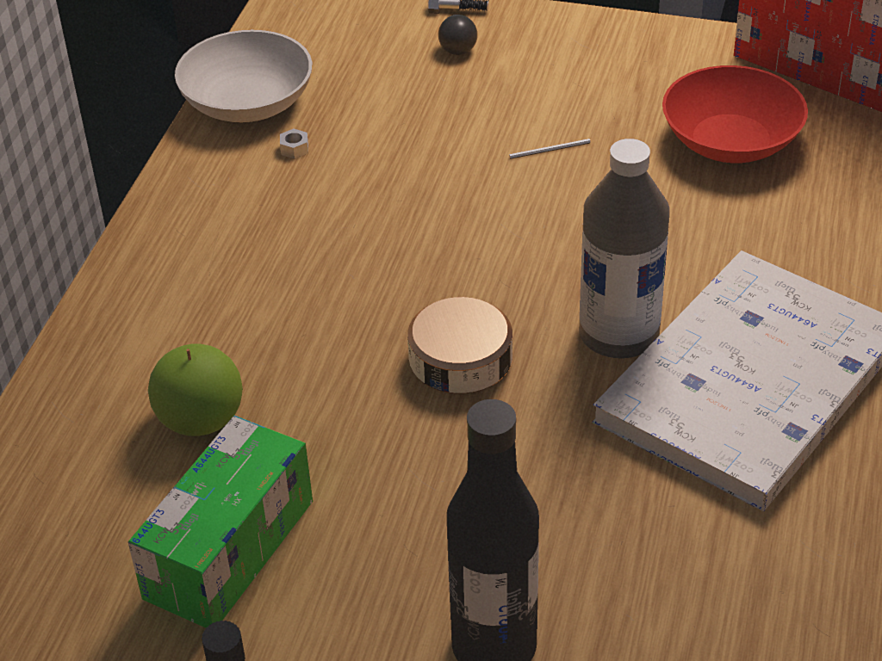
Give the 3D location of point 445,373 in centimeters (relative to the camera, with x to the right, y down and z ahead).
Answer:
(0.4, 3.4, 134.9)

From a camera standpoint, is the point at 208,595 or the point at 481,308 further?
the point at 481,308

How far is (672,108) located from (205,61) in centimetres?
46.1

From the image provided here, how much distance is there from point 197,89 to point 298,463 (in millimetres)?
549

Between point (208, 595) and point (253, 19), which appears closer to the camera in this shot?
point (208, 595)

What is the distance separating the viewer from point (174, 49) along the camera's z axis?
10.865 ft

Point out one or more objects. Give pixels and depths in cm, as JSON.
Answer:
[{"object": "box", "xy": [221, 522], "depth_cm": 119.2}, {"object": "ball", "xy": [457, 34], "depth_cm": 168.2}]

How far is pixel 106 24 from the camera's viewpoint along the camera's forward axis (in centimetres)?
338.2

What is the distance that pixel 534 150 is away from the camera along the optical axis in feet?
5.214

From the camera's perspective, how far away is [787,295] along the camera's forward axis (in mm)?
1411

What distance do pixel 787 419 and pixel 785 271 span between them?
0.564ft

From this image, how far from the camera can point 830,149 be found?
1.583 meters

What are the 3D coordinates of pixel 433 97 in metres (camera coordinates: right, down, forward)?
(-0.007, -0.228, 1.660)

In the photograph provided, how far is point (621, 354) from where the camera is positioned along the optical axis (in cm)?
138.9

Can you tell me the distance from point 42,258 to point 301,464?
2.956ft

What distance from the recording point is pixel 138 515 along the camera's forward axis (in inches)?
50.66

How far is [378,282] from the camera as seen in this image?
4.816 ft
